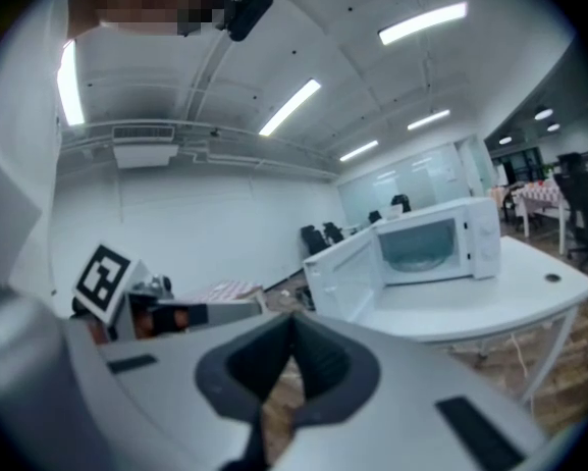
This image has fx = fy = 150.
Can the camera see the door right now? Reply YES or NO.
=> YES
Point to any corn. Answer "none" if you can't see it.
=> none
How far back from the lens is point (307,241)? Roughly is fine.
=> ~12 ft
